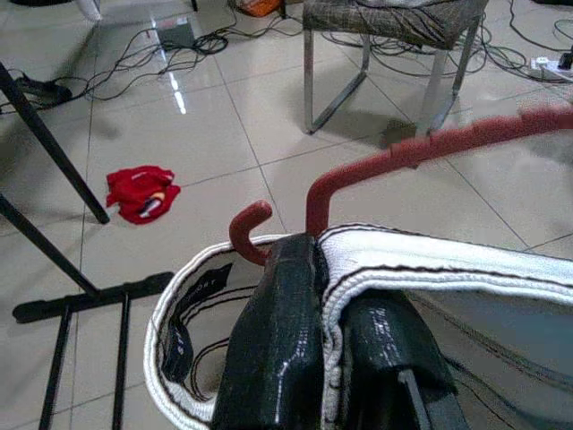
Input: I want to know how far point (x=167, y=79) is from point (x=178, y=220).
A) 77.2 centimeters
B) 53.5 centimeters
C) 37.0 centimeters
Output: A
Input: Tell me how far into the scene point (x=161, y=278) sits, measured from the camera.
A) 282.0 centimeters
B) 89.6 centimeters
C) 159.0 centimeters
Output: B
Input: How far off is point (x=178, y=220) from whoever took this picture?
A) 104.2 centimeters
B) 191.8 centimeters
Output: A
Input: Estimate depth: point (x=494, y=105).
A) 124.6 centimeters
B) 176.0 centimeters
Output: A
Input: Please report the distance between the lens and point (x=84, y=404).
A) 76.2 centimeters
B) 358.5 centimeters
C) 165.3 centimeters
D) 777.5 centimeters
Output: A
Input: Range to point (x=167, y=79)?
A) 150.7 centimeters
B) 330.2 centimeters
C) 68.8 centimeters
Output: A
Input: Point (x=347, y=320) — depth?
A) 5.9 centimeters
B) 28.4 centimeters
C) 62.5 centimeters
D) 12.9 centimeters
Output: A
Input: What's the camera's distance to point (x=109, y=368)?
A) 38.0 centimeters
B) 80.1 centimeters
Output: B
